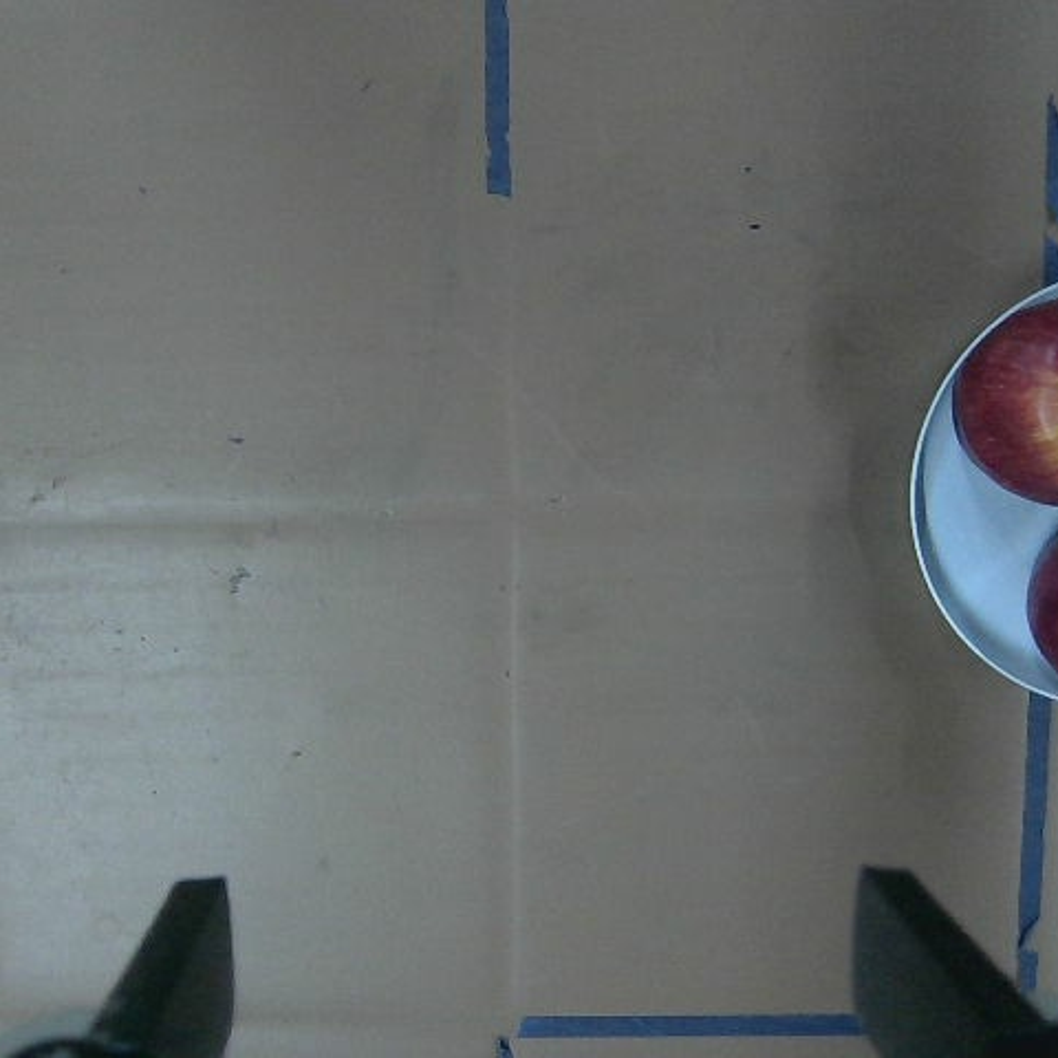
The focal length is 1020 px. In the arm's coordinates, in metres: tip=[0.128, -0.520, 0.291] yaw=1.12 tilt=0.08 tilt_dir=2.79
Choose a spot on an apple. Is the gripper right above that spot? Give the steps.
Apple: at (1056, 395)
Where the gripper would land: (500, 649)
Offset right in the picture ≈ 0.198 m
Offset up in the picture ≈ 0.097 m
Picture right, in the arm's axes = (cos(yaw), sin(yaw)) = (cos(1.12), sin(1.12)) = (0.436, 0.900)
Picture up, in the arm's axes = (-sin(yaw), cos(yaw)) = (-0.900, 0.436)
Move = offset right * picture right + offset up * picture up = 0.198 * (0.436, 0.900) + 0.097 * (-0.900, 0.436) = (-0.001, 0.220) m
Target = tip + move = (0.128, -0.520) + (-0.001, 0.220) = (0.127, -0.300) m
Length of the move = sqrt((-0.001)^2 + 0.220^2) = 0.220 m
Lined up (within 0.02 m)? 0.220 >= 0.02, so no
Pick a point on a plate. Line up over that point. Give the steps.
Plate: at (977, 534)
Where the gripper would land: (500, 649)
Offset right in the picture ≈ 0.201 m
Offset up in the picture ≈ 0.046 m
Picture right, in the arm's axes = (cos(yaw), sin(yaw)) = (cos(1.12), sin(1.12)) = (0.436, 0.900)
Picture up, in the arm's axes = (-sin(yaw), cos(yaw)) = (-0.900, 0.436)
Move = offset right * picture right + offset up * picture up = 0.201 * (0.436, 0.900) + 0.046 * (-0.900, 0.436) = (0.046, 0.201) m
Target = tip + move = (0.128, -0.520) + (0.046, 0.201) = (0.174, -0.319) m
Length of the move = sqrt(0.046^2 + 0.201^2) = 0.206 m
Lined up already (within 0.02 m)? 0.206 >= 0.02, so no
